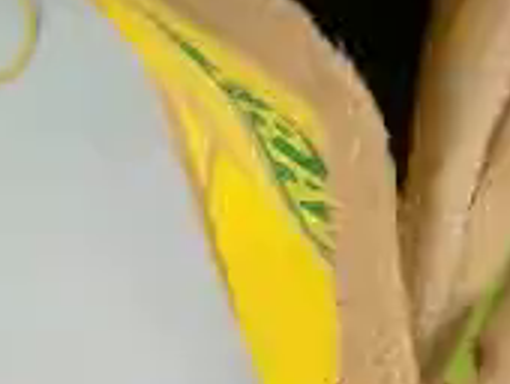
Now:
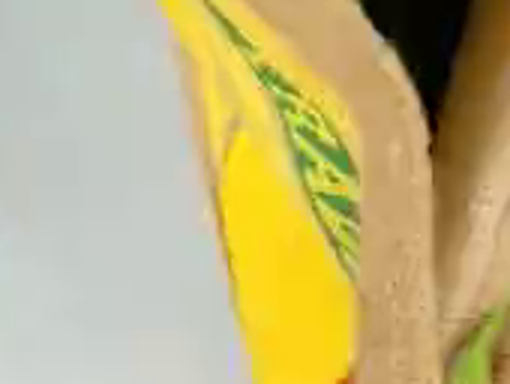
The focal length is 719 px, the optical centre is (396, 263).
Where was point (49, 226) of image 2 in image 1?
[87, 75]
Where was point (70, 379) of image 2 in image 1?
[59, 242]
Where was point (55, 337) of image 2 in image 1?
[57, 193]
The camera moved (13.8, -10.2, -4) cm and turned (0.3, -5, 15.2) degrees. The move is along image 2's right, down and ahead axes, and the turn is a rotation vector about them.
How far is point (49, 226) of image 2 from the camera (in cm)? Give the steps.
Same point in image 1: (87, 75)
Lens distortion: small
With the camera's turn undone = (87, 75) rotated by (-0.3, 5, -15.2) degrees = (122, 162)
Disparity in x = 122 - 49 = 73 px
Pixels from centre = 122 - 396 = -274 px
Depth = (focal length × move right - pixels from centre × move ahead) / disparity = (719 × 13.8 - (-274) × (-4)) / 73 = (9922.2 - 1096) / 73 = 8826.2 / 73 = 120.9 cm
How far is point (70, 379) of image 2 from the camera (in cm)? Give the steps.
Same point in image 1: (59, 242)
Lens distortion: small
With the camera's turn undone = (59, 242) rotated by (-0.3, 5, -15.2) degrees = (138, 324)
Disparity in x = 138 - 70 = 68 px
Pixels from centre = 138 - 396 = -258 px
Depth = (focal length × move right - pixels from centre × move ahead) / disparity = (719 × 13.8 - (-258) × (-4)) / 68 = (9922.2 - 1032) / 68 = 8890.2 / 68 = 130.7 cm
